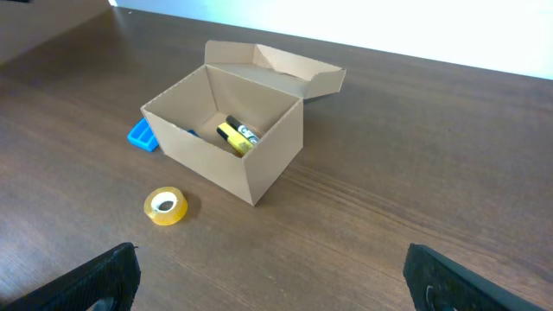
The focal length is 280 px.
(1) Of the gripper's left or right sides in the wrist camera view, which one lacks the yellow tape roll?
Solution: right
(2) After giving the photo a quarter turn to the left, is the gripper above or below the yellow tape roll?
Solution: above
